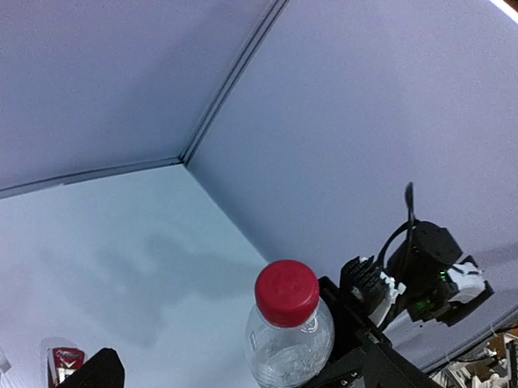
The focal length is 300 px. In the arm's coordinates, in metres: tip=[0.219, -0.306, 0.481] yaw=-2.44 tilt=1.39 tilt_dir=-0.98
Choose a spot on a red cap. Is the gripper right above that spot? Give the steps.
Red cap: at (287, 290)
Spot straight below the gripper: below the image
Offset right in the image ≈ 0.034 m
Offset up in the image ≈ 0.045 m
Image right, in the arm's axes = (cos(yaw), sin(yaw)) = (cos(-2.44), sin(-2.44)) = (-0.764, -0.645)
Image up, in the arm's axes = (-sin(yaw), cos(yaw)) = (0.645, -0.764)
Move = offset right × image right + offset up × image up = 0.034 × (-0.764, -0.645) + 0.045 × (0.645, -0.764) = (0.003, -0.056) m
Goal = tip + move = (0.219, -0.306) + (0.003, -0.056) = (0.222, -0.362) m
Length of the move = √(0.003² + (-0.056)²) = 0.056 m
Lined up (within 0.02 m)? 0.056 ≥ 0.02, so no
